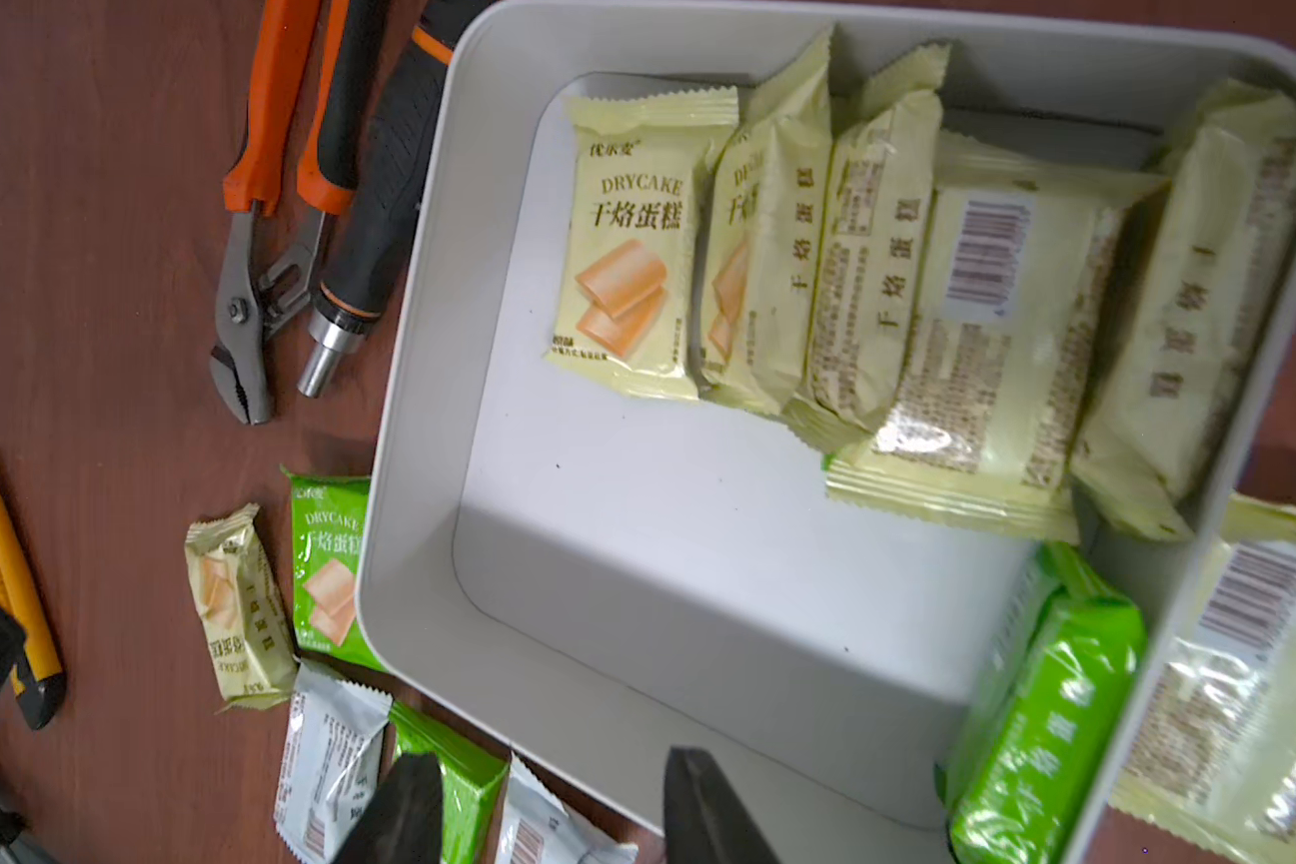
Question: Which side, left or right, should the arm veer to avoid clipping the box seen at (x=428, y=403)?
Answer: right

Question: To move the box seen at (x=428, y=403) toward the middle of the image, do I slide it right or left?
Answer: right

